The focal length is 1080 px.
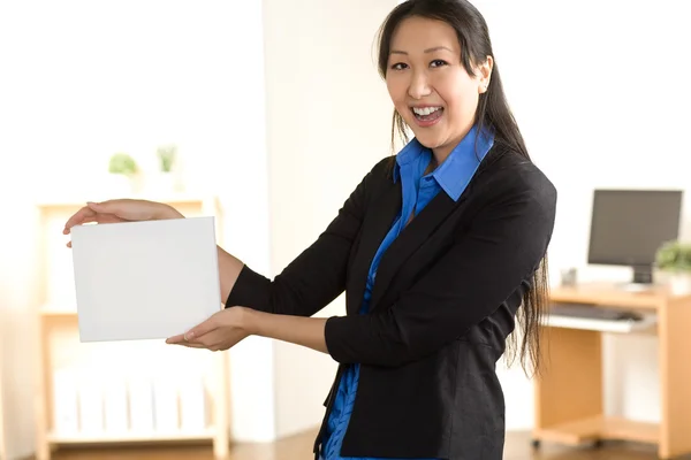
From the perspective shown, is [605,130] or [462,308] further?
[605,130]

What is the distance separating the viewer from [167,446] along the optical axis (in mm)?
5195

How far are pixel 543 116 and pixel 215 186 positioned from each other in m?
1.64

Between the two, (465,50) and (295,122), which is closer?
(465,50)

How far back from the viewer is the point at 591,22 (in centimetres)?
518

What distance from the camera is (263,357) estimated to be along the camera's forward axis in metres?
5.20

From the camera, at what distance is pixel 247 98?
514 centimetres

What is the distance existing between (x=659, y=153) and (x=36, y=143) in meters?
2.96

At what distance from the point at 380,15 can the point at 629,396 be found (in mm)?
2314

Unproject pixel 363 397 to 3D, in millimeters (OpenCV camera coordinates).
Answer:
(29, 268, 1721)

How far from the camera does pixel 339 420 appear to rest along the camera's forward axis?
1.77 m

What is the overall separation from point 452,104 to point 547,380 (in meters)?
3.50

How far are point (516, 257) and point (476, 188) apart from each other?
13cm

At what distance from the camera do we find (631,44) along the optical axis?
16.7ft

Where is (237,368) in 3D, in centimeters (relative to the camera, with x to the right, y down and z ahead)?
(-52, 68, 525)

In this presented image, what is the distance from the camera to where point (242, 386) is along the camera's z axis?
527cm

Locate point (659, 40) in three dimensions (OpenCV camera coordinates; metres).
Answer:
(1.46, -0.88, 5.02)

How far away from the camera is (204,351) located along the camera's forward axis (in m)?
5.30

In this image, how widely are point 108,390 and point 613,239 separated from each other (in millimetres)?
2456

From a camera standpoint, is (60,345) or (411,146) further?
(60,345)

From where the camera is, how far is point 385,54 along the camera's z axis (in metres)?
1.82
